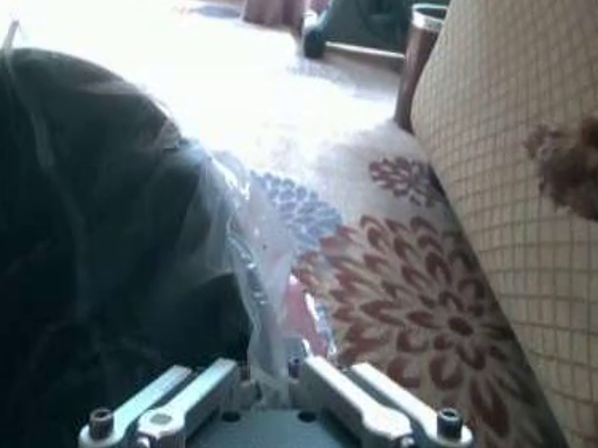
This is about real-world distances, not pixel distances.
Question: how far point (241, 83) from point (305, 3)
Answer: Approximately 84 cm.

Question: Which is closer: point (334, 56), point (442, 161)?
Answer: point (442, 161)

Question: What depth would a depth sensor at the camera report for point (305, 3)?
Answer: I'd say 237 cm.

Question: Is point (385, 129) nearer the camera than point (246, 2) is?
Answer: Yep

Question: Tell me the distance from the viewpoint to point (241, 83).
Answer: Approximately 167 cm.

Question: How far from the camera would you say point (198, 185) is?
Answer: Maybe 20 cm.

